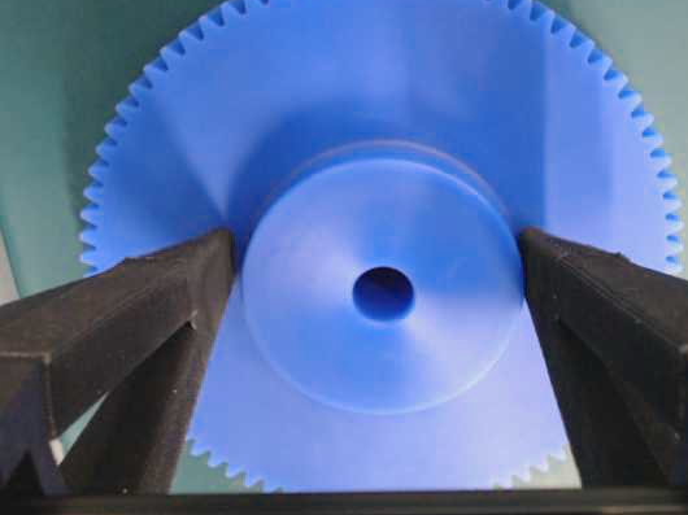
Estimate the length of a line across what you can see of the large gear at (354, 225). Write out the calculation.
Physical span ~ 12.7 cm
Edge pixels: (84, 229), (680, 221)
Span in pixels = sqrt((680 - 84)**2 + (229 - 221)**2) = 596 px
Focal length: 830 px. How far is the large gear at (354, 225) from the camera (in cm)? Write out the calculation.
Depth = focal length * physical span / span in pixels = 830 * 12.7 / 596 = 17.7 cm
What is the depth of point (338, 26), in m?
0.162
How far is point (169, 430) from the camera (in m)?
0.134
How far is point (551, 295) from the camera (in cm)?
14.1
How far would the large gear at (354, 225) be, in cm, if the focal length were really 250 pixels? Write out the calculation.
Depth = focal length * physical span / span in pixels = 250 * 12.7 / 596 = 5.3 cm
